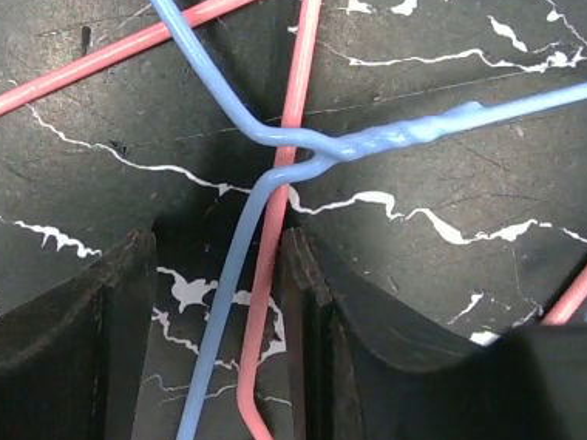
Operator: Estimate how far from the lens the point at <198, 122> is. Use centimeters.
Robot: Approximately 14.7 cm.
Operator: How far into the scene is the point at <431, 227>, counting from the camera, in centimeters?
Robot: Approximately 15.8 cm.
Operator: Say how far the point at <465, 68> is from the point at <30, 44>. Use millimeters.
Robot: Approximately 105 mm.
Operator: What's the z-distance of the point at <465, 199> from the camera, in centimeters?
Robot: Approximately 15.7 cm.
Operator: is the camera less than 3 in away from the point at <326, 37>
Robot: No.
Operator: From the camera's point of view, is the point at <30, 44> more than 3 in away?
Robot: Yes.
